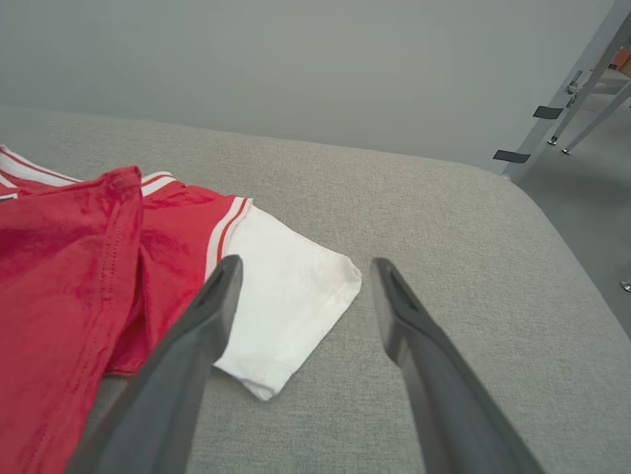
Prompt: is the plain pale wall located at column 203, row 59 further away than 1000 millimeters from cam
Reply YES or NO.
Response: NO

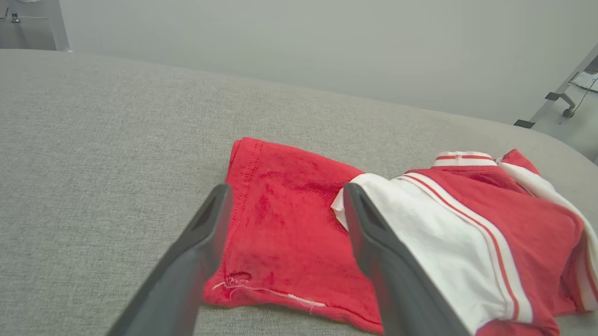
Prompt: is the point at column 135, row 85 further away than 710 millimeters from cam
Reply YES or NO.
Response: NO

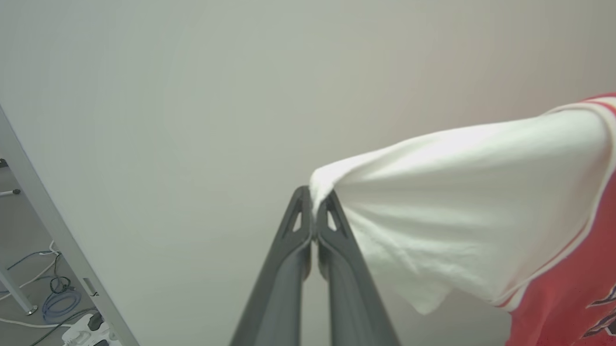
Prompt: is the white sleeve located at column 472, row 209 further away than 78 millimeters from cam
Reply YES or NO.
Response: YES

